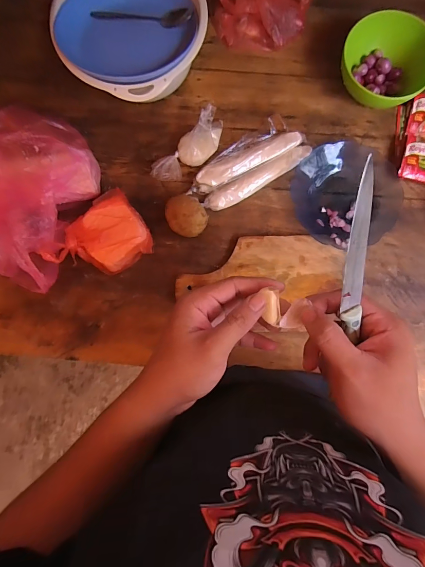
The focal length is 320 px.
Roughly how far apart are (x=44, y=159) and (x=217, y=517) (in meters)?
0.503

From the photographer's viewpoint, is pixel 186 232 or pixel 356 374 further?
pixel 186 232

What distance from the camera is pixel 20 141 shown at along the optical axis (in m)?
0.477

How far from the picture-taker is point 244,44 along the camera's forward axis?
0.566 metres

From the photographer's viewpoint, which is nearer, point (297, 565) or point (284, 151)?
point (297, 565)

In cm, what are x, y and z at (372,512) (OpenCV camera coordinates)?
(10.4, 14.6, 20.8)

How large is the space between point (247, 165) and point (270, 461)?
451 millimetres

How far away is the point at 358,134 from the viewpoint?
0.556m

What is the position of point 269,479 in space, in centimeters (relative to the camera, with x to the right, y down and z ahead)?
(4.2, 13.8, 23.2)

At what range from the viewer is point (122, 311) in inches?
22.94

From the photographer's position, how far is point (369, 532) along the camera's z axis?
0.196m

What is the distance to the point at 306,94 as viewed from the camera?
56.6 cm

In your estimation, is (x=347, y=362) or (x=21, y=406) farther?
(x=21, y=406)

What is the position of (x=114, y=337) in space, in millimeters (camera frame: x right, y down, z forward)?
(-172, 93, 583)

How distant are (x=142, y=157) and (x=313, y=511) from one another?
568 millimetres

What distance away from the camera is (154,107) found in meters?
0.581

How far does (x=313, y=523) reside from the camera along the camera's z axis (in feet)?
0.653

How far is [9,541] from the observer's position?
11.23 inches

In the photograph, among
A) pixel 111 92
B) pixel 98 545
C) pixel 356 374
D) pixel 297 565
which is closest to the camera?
pixel 297 565

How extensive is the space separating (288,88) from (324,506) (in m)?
0.621

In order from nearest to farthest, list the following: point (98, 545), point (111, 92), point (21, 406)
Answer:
point (98, 545)
point (111, 92)
point (21, 406)

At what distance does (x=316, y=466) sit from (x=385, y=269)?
1.362 ft

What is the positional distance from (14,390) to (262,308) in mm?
1448
